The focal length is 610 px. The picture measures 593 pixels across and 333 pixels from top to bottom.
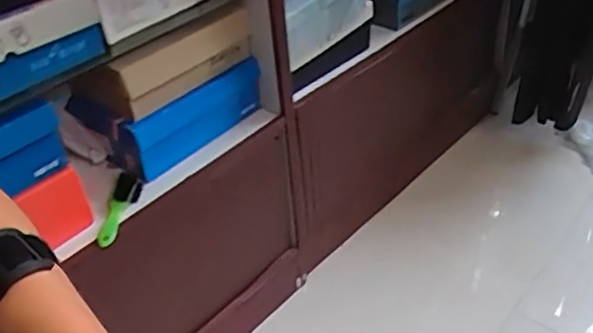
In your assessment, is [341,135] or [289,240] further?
[341,135]

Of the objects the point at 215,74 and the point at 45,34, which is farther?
the point at 215,74

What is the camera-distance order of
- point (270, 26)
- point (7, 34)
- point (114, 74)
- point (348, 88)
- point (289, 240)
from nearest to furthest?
1. point (7, 34)
2. point (114, 74)
3. point (270, 26)
4. point (289, 240)
5. point (348, 88)

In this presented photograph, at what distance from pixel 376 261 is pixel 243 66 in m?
0.834

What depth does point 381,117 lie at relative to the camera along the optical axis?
1656 millimetres

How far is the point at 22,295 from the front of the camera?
330mm

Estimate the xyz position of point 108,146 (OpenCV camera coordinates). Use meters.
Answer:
(-0.358, -0.039, 1.162)

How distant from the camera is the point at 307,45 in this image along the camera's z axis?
132.3cm

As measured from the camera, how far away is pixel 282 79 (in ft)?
4.035

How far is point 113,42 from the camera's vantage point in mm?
981

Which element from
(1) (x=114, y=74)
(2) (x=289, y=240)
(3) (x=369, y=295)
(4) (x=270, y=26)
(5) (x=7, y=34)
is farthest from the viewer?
(3) (x=369, y=295)

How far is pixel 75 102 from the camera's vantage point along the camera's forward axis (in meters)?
1.131

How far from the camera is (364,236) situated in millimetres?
1702

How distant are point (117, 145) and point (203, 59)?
22.8 cm

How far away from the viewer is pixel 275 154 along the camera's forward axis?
130.0cm

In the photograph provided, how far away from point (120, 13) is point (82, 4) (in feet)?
0.301

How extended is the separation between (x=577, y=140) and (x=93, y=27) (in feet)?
4.989

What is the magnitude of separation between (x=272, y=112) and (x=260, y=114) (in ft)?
0.080

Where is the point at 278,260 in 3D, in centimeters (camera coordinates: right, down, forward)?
(-4.2, 21.9, 141.7)

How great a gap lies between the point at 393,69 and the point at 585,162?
0.716 metres

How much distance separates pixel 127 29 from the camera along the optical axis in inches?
38.84

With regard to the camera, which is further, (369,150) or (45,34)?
(369,150)

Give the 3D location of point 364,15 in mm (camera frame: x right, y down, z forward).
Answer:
(149, -331, 1338)
